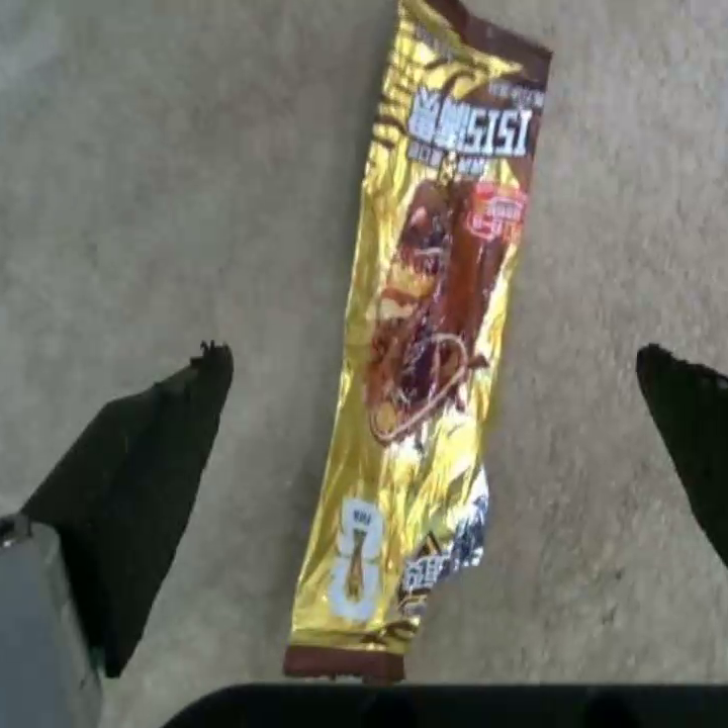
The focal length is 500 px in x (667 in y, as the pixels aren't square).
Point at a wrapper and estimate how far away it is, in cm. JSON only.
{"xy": [399, 522], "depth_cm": 18.4}
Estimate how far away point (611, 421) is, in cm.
22.4
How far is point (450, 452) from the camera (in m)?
0.193
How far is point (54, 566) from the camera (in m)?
0.066
